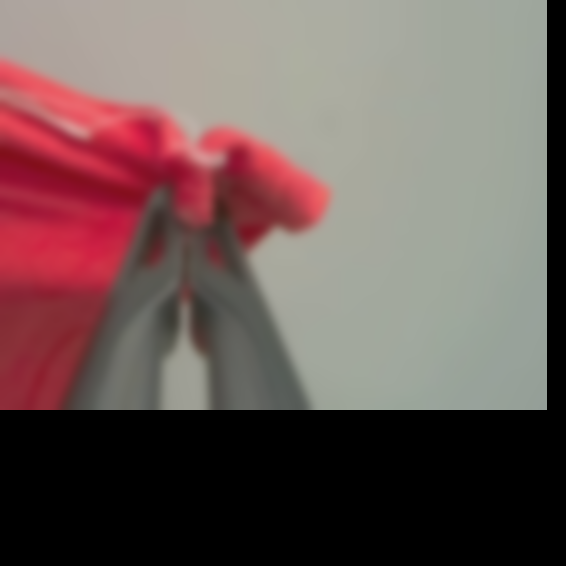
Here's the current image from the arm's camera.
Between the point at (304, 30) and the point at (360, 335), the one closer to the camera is the point at (304, 30).
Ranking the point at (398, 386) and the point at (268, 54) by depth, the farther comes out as the point at (398, 386).
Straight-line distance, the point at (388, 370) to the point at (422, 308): 60 mm.
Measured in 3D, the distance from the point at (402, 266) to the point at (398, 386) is 104 mm.
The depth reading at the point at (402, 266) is 466 mm.
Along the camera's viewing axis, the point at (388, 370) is 479 mm out.
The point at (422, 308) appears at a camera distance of 473 mm.
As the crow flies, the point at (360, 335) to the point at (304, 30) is 256 mm.
